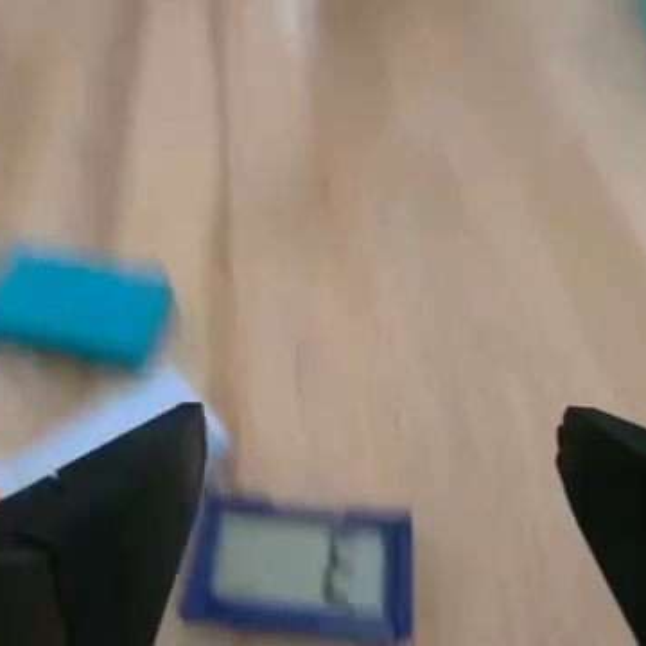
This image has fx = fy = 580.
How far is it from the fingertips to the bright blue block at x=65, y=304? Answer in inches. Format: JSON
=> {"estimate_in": 5.5}
